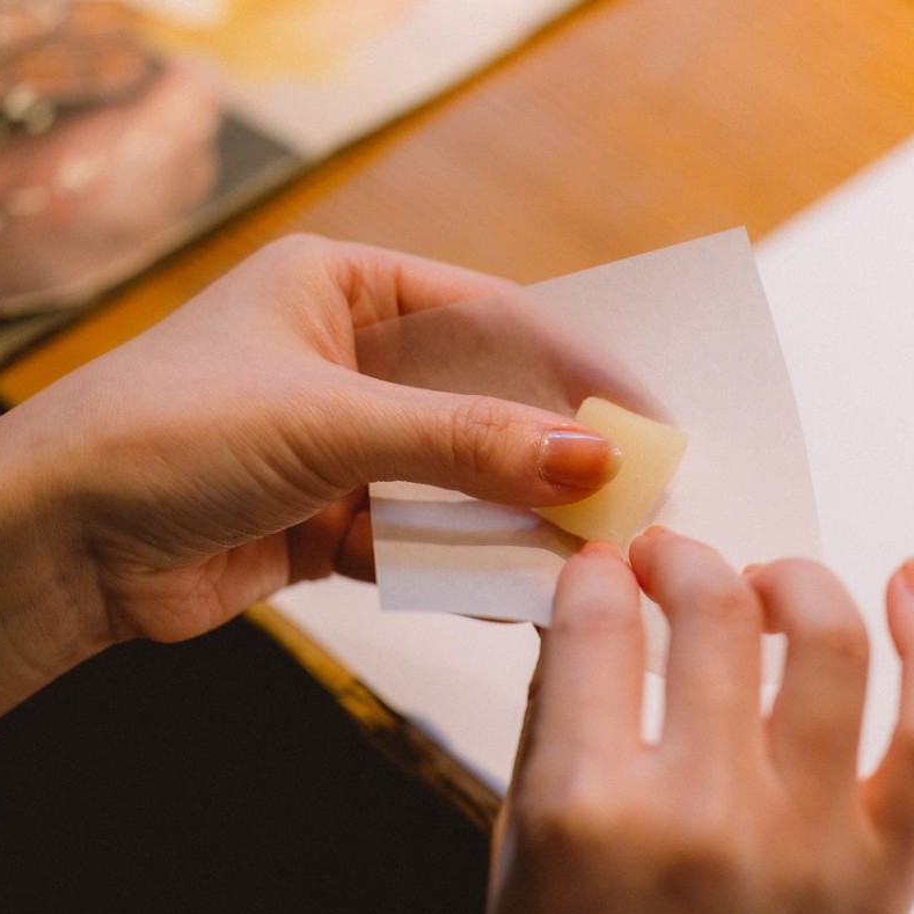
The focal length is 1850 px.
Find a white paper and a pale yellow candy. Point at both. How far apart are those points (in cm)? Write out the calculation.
White paper: pixel (672, 377), depth ≈ 38.7 cm
Pale yellow candy: pixel (630, 479), depth ≈ 37.6 cm
Offset across the image ≈ 2.3 cm
Depth offset = 38.7 - 37.6 = 1.1 cm
Distance = √(offset across the image² + depth offset²) = √(2.3² + 1.1²) = 2.5 cm
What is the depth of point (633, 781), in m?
0.309
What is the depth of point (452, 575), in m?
0.376
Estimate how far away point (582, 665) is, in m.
0.321
